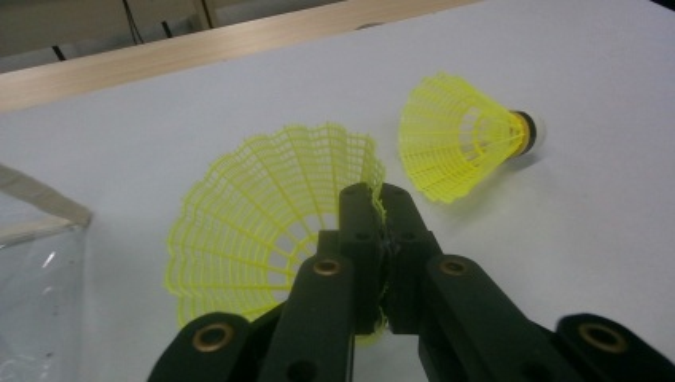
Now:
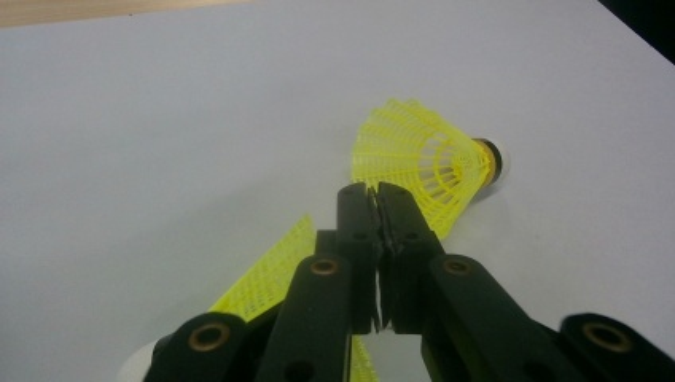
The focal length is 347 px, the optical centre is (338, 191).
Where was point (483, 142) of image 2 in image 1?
[519, 114]
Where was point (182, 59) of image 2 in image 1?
[260, 85]
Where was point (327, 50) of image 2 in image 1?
[374, 66]
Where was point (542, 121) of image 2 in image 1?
[583, 101]
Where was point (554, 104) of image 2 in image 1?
[596, 86]
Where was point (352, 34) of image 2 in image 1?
[395, 52]
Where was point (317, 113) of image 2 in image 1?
[368, 112]
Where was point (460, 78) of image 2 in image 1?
[497, 75]
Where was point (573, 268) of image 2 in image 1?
[629, 222]
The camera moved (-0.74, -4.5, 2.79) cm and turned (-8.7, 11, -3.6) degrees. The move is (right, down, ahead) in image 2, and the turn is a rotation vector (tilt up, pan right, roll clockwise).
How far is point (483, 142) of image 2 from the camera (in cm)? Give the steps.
Same point in image 1: (519, 114)
Lens distortion: small
Corrected for the turn = (519, 114) rotated by (8.7, -11, 3.6) degrees = (452, 74)
Shift in y = 74 − 142 = -68 px
Pixels from centre = 74 − 191 = -117 px
Depth = (focal length × move down − pixels from centre × move ahead) ÷ shift = (347 × (-4.5) − (-117) × 2.79) ÷ (-68) = (-1561.5 − (-326.43)) ÷ (-68) = -1235.07 ÷ (-68) = 18.2 cm
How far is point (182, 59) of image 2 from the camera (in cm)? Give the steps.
Same point in image 1: (260, 85)
Lens distortion: small
Corrected for the turn = (260, 85) rotated by (8.7, -11, 3.6) degrees = (188, 7)
Shift in y = 7 − 59 = -52 px
Pixels from centre = 7 − 191 = -184 px
Depth = (focal length × move down − pixels from centre × move ahead) ÷ shift = (347 × (-4.5) − (-184) × 2.79) ÷ (-52) = (-1561.5 − (-513.36)) ÷ (-52) = -1048.14 ÷ (-52) = 20.2 cm
